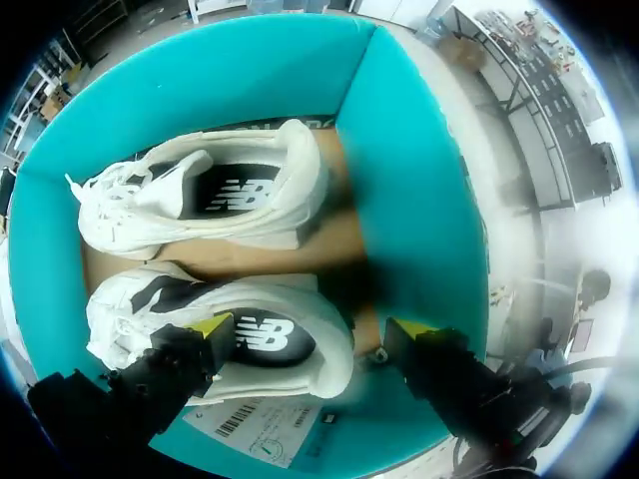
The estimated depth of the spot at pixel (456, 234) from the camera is 9.8 cm.
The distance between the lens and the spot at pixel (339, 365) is 10.0 cm.
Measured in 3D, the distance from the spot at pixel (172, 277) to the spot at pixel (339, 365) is 16.3 cm.
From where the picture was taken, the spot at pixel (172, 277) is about 16.4 cm away.
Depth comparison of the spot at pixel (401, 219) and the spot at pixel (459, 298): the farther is the spot at pixel (401, 219).
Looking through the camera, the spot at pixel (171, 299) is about 13.1 cm away.
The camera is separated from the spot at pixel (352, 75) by 14.8 cm.
